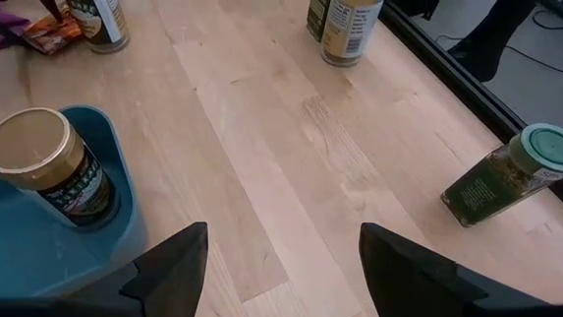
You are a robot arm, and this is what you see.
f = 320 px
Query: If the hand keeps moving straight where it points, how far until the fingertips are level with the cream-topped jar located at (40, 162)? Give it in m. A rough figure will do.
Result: 0.11 metres
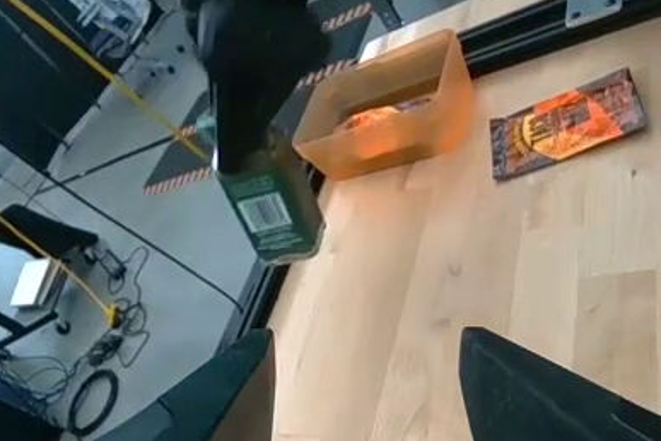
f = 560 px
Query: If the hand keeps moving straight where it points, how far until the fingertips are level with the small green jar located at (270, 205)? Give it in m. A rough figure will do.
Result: 0.24 metres
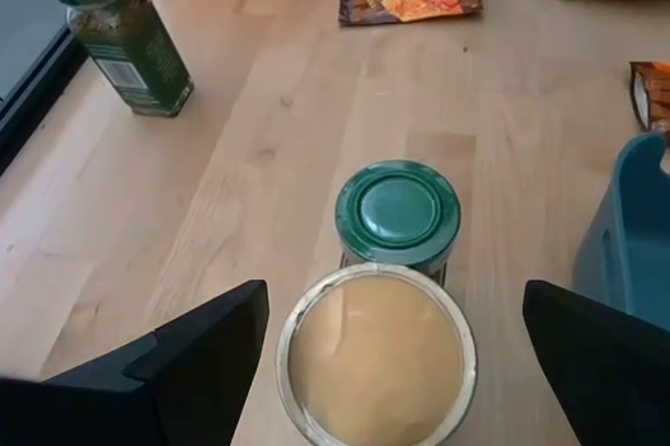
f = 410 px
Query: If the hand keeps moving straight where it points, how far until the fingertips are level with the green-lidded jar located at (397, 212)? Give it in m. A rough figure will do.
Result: 0.04 metres
